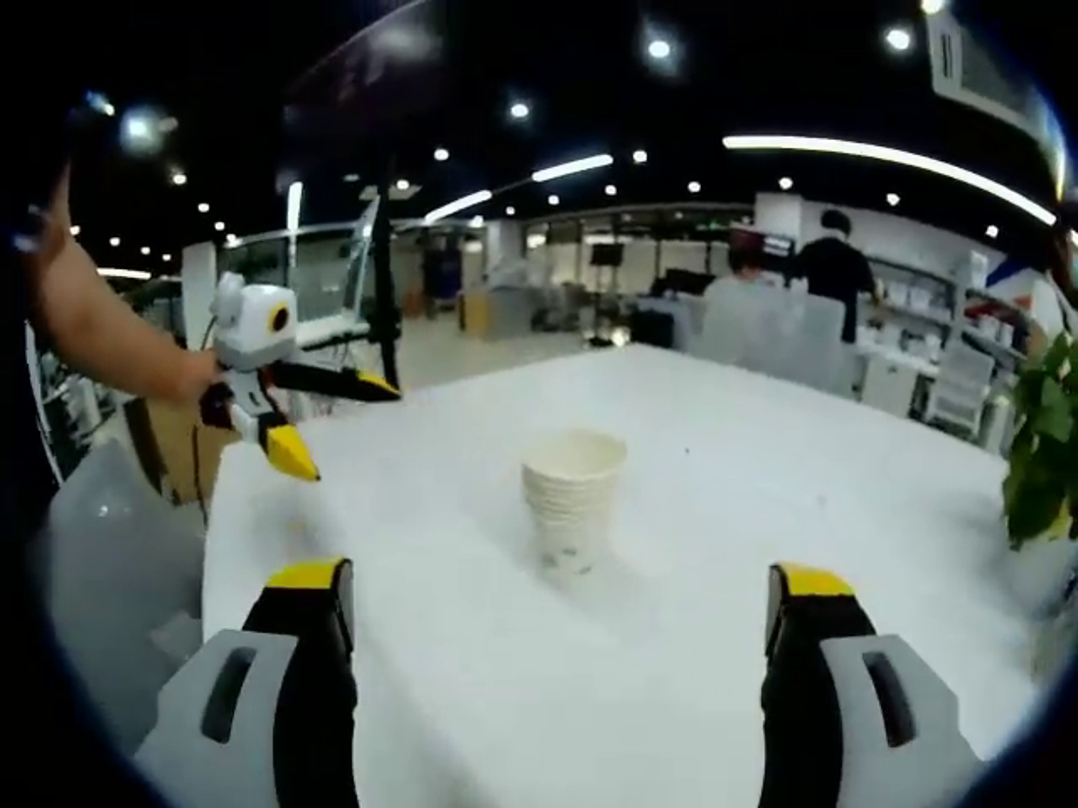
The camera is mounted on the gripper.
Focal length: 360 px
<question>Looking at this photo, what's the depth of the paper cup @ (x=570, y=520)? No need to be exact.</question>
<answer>The paper cup @ (x=570, y=520) sits 23 centimetres from the camera.</answer>
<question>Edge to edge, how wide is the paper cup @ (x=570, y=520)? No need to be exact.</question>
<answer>A gripper closing on the paper cup @ (x=570, y=520) needs an opening of about 6 centimetres.</answer>
